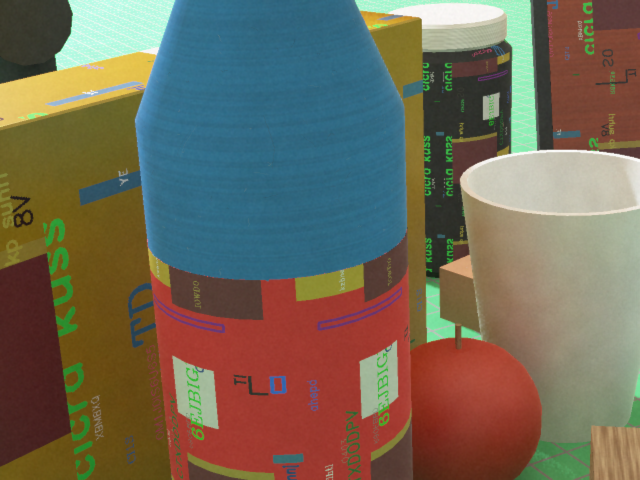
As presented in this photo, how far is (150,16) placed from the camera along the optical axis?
5.148 feet

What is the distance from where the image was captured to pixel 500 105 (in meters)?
0.67

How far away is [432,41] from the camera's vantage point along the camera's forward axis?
0.65 meters

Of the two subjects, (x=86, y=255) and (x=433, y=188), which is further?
(x=433, y=188)

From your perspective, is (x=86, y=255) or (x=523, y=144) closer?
(x=86, y=255)

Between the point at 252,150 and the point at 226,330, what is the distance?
52 mm

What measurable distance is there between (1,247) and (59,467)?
8.3 cm

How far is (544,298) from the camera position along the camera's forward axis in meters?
0.49

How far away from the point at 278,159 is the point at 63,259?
0.374 feet

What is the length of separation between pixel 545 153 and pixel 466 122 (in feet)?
0.38

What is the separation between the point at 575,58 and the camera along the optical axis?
0.78 meters

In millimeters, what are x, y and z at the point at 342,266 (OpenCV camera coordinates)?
(6, 7, 321)

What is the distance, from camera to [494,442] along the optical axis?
45.5 centimetres

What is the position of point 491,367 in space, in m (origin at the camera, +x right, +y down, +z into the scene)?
(0.066, 0.049, 0.465)

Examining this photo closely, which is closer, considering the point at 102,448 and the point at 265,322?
the point at 265,322

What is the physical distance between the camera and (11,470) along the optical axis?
39.1cm

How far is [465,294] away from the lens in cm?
62.9

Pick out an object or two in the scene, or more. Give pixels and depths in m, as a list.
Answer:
- cup [561,278]: 0.484 m
